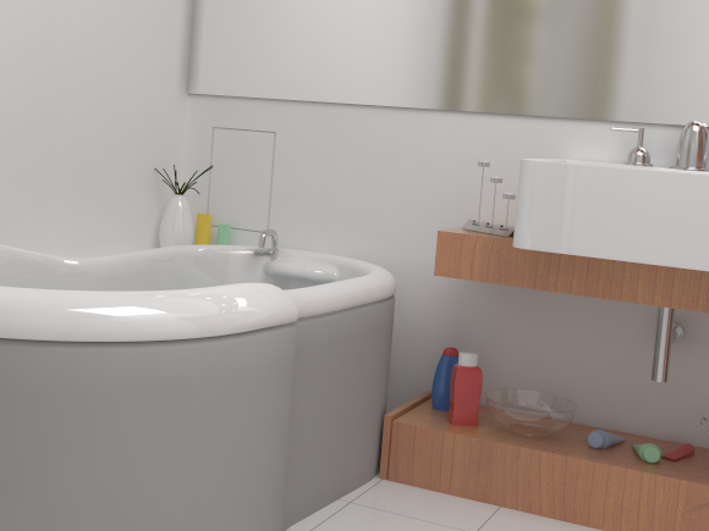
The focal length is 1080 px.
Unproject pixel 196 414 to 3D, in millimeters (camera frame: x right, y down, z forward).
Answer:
(-280, 262, 1917)

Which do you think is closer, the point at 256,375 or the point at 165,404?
the point at 165,404

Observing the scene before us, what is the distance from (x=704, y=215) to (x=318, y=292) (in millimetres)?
908

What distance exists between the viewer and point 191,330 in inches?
74.1

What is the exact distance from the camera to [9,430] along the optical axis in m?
1.77

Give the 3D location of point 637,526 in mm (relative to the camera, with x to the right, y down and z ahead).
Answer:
(701, 648, 2822)

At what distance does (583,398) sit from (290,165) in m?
1.15

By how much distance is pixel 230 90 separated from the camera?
11.7ft

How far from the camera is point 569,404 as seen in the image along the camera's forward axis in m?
3.11

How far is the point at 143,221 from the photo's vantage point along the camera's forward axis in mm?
3476

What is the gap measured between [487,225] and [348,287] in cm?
47

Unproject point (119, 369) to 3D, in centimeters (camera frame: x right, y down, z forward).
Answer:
(-40, 17, 181)

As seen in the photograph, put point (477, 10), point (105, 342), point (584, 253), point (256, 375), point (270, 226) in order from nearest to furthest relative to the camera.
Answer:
point (105, 342) → point (256, 375) → point (584, 253) → point (477, 10) → point (270, 226)

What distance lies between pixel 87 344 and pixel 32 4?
1.40m

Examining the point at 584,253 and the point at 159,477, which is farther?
the point at 584,253

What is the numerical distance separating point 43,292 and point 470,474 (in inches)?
60.0

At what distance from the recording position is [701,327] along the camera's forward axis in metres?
3.07

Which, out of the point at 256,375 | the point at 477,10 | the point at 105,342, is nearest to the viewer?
the point at 105,342

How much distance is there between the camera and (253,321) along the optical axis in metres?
2.01

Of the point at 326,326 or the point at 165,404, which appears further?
the point at 326,326

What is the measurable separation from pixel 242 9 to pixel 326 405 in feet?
4.76

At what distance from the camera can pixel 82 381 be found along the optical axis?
1.79 metres

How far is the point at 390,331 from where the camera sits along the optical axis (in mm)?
3075
